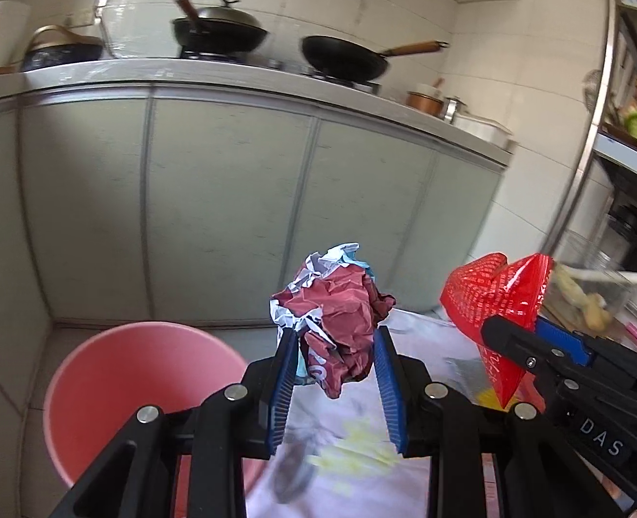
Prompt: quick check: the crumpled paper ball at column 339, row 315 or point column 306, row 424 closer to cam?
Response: crumpled paper ball at column 339, row 315

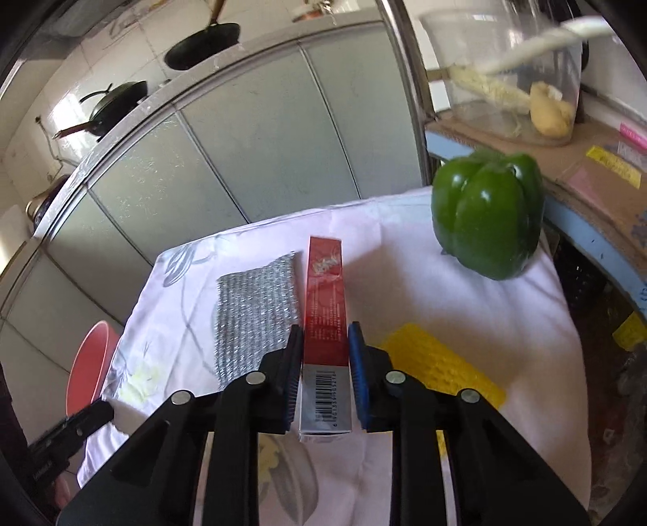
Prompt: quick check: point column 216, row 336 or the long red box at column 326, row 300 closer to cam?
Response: long red box at column 326, row 300

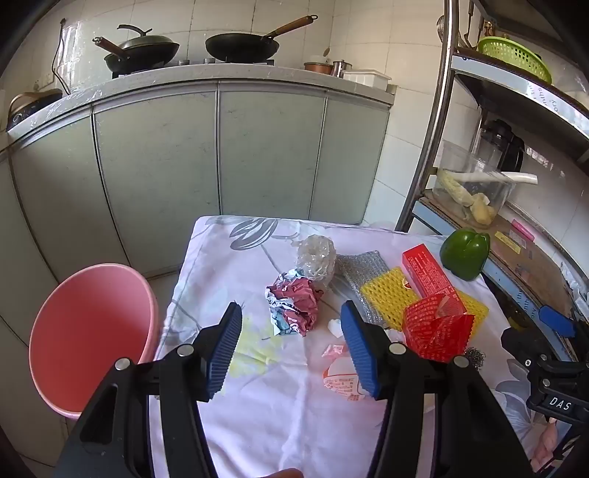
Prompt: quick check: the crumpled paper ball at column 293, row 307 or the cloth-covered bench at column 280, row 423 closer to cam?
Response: cloth-covered bench

